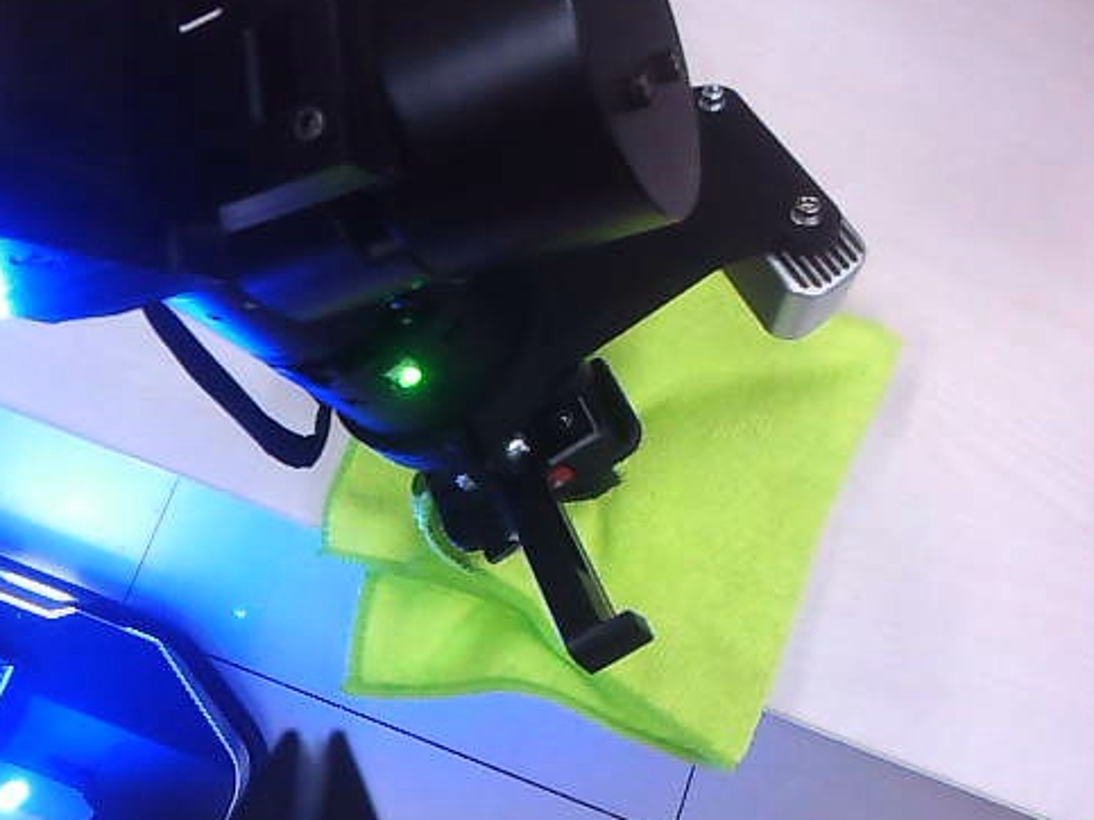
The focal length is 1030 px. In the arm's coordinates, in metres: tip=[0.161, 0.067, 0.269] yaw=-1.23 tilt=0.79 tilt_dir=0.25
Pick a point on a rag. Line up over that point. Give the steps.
Rag: pixel (698, 485)
Where the gripper would land: (318, 599)
Error right in the image ≈ 0.124 m
Error up in the image ≈ 0.048 m
Image right, in the arm's axes = (cos(yaw), sin(yaw)) = (cos(-1.23), sin(-1.23)) = (0.334, -0.942)
Image up, in the arm's axes = (-sin(yaw), cos(yaw)) = (0.942, 0.334)
Move = error right × image right + error up × image up = 0.124 × (0.334, -0.942) + 0.048 × (0.942, 0.334) = (0.087, -0.101) m
Goal = tip + move = (0.161, 0.067) + (0.087, -0.101) = (0.248, -0.034) m
Distance to move = √(0.087² + (-0.101)²) = 0.133 m
Already lined up (within 0.02 m)? 0.133 ≥ 0.02, so no
